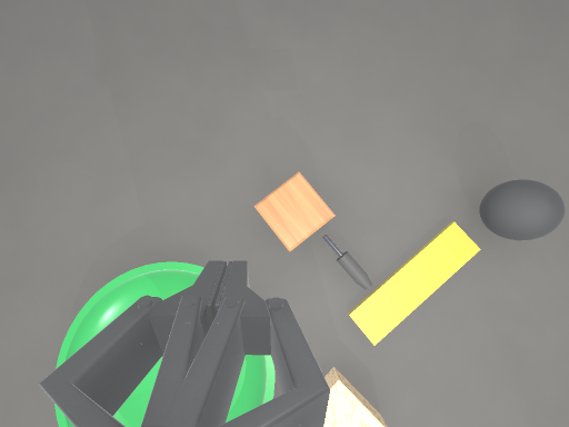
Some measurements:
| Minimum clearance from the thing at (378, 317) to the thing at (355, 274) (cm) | 0.6 |
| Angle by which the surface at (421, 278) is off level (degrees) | 0 |
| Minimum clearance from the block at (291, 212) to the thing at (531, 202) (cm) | 9.8 |
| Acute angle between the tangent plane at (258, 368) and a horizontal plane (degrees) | 41 |
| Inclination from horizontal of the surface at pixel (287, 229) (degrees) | 0 |
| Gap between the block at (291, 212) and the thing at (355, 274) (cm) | 0.6 |
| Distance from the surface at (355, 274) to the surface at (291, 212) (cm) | 6.1 |
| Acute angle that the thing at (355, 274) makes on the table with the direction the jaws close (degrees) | 49 |
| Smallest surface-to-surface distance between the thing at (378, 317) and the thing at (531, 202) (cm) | 1.2 |
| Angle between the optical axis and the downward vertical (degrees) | 9 |
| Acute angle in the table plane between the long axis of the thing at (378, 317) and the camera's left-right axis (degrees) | 40 |
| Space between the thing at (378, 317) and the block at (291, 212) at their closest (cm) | 5.6 |
